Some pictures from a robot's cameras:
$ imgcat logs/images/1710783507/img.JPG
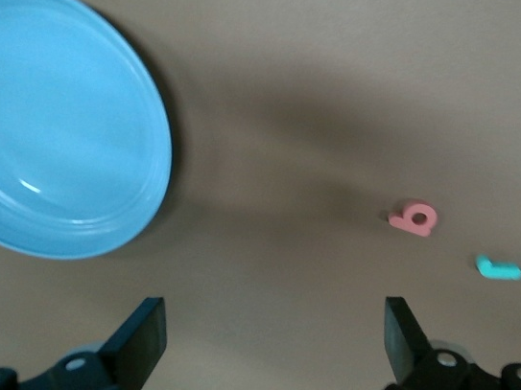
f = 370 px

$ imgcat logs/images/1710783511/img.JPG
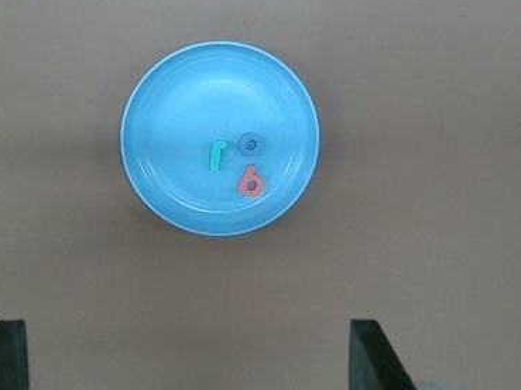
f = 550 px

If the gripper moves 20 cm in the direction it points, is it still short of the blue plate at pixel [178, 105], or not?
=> Yep
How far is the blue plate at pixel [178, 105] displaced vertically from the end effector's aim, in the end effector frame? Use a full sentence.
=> The gripper's vertical error to the blue plate at pixel [178, 105], expressed in its own frame, is 4.7 cm up.
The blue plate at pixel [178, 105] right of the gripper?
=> Nope
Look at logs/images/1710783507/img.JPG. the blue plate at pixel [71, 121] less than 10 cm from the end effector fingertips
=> Nope
